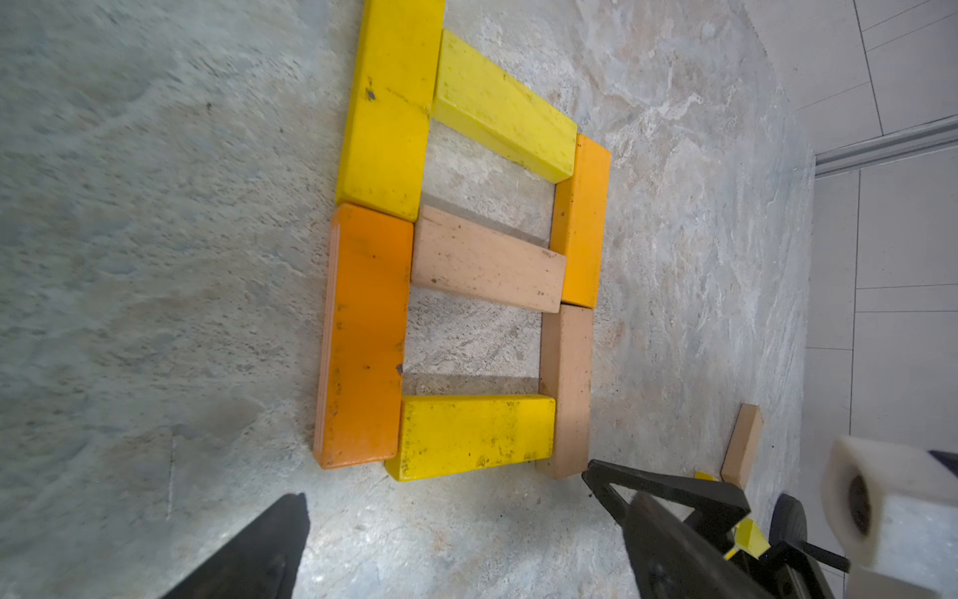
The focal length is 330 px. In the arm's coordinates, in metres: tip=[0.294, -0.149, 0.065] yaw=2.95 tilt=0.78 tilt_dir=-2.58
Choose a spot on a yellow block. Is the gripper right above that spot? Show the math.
Yellow block: at (484, 103)
Spot straight below the gripper: (402, 457)
Offset right in the image: about 0.037 m
Offset up in the image: about 0.142 m
Image right, in the arm's axes = (cos(yaw), sin(yaw)) = (cos(2.95), sin(2.95)) = (-0.982, 0.190)
Image up, in the arm's axes = (-sin(yaw), cos(yaw)) = (-0.190, -0.982)
Move = offset right * image right + offset up * image up = 0.037 * (-0.982, 0.190) + 0.142 * (-0.190, -0.982) = (-0.063, -0.132) m
New position = tip + move = (0.294, -0.149) + (-0.063, -0.132) = (0.231, -0.281) m
Length of the move = sqrt((-0.063)^2 + (-0.132)^2) = 0.146 m
Lined up (within 0.02 m)? 0.146 >= 0.02, so no
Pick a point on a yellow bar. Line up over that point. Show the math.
Yellow bar: at (397, 57)
Spot straight below the gripper: (402, 457)
Offset right in the image: about -0.004 m
Offset up in the image: about 0.145 m
Image right, in the arm's axes = (cos(yaw), sin(yaw)) = (cos(2.95), sin(2.95)) = (-0.982, 0.190)
Image up, in the arm's axes = (-sin(yaw), cos(yaw)) = (-0.190, -0.982)
Move = offset right * image right + offset up * image up = -0.004 * (-0.982, 0.190) + 0.145 * (-0.190, -0.982) = (-0.024, -0.143) m
New position = tip + move = (0.294, -0.149) + (-0.024, -0.143) = (0.270, -0.292) m
Length of the move = sqrt((-0.024)^2 + (-0.143)^2) = 0.145 m
Already lined up (within 0.02 m)? 0.145 >= 0.02, so no
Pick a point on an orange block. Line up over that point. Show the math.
Orange block: at (370, 240)
Spot straight below the gripper: (402, 457)
Offset right in the image: about -0.013 m
Offset up in the image: about 0.077 m
Image right, in the arm's axes = (cos(yaw), sin(yaw)) = (cos(2.95), sin(2.95)) = (-0.982, 0.190)
Image up, in the arm's axes = (-sin(yaw), cos(yaw)) = (-0.190, -0.982)
Move = offset right * image right + offset up * image up = -0.013 * (-0.982, 0.190) + 0.077 * (-0.190, -0.982) = (-0.002, -0.078) m
New position = tip + move = (0.294, -0.149) + (-0.002, -0.078) = (0.292, -0.227) m
Length of the move = sqrt((-0.002)^2 + (-0.078)^2) = 0.078 m
Already lined up (within 0.02 m)? 0.078 >= 0.02, so no
